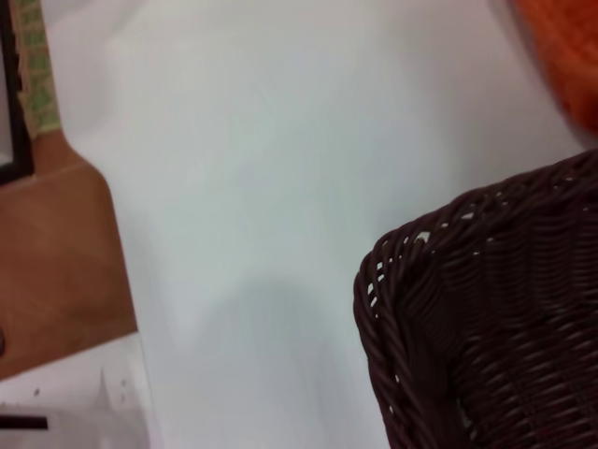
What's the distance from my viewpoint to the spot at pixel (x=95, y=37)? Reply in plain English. Looks like 42.4 centimetres.
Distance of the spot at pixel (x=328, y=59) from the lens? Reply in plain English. The camera is 37.9 centimetres from the spot at pixel (x=328, y=59).
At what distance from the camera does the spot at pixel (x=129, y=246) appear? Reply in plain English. Estimated at 36.7 centimetres.
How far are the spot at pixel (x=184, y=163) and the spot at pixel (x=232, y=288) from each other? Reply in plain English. roughly 9.3 centimetres
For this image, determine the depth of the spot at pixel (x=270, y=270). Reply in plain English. Roughly 34.1 centimetres.
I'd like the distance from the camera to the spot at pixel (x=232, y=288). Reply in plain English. Its depth is about 34.2 centimetres.
